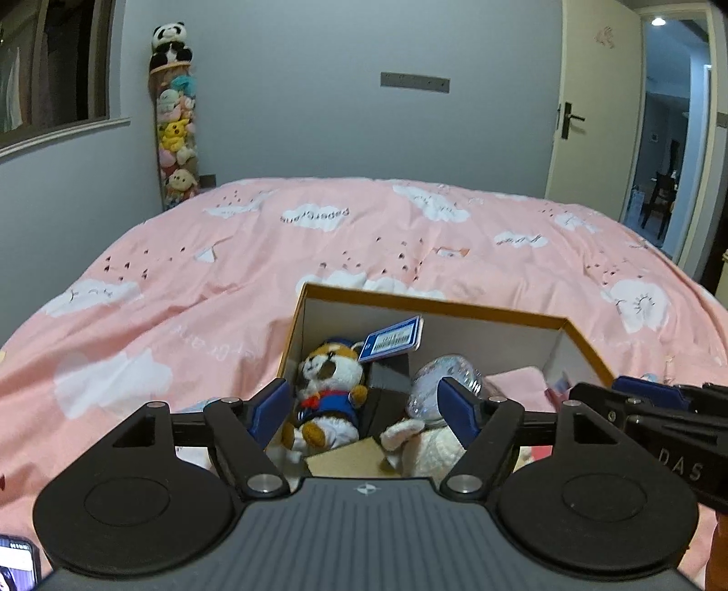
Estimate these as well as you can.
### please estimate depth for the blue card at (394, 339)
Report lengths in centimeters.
roughly 28.8 cm

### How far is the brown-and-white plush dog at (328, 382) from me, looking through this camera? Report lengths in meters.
roughly 0.280 m

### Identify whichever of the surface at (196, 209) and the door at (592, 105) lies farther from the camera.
the door at (592, 105)

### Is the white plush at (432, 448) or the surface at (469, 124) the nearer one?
the white plush at (432, 448)

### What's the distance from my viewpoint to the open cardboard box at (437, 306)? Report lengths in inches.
roughly 12.8 in

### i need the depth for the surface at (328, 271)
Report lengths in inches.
roughly 20.4 in

